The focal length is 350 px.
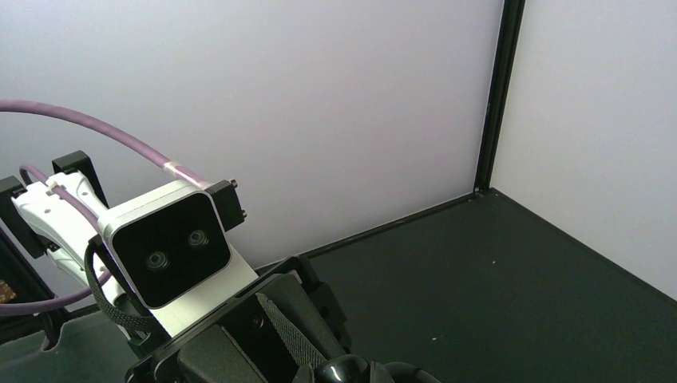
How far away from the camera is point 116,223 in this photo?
131 mm

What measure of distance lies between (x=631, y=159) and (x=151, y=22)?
0.815 metres

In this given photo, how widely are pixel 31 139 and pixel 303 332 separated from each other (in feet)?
1.927

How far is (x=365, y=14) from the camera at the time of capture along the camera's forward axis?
61.5 cm

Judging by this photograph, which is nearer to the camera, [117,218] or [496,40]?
[117,218]

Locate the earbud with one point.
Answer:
[345, 369]

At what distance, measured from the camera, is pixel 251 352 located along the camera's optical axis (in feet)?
0.530

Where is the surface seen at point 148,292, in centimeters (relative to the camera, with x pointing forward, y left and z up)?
(14.0, 7.6, -4.1)

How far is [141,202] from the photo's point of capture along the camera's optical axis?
5.70 inches

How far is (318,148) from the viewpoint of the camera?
2.318 feet

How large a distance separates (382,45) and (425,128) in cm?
22.4

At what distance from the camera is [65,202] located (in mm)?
332

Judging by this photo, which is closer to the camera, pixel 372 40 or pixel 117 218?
pixel 117 218

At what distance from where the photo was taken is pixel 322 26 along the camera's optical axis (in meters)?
0.595

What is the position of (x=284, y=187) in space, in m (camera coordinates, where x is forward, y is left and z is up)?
(0.718, 0.104, 0.011)

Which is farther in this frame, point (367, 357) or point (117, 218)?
point (367, 357)

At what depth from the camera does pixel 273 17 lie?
55.7 cm

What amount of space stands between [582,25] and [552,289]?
47.7 cm
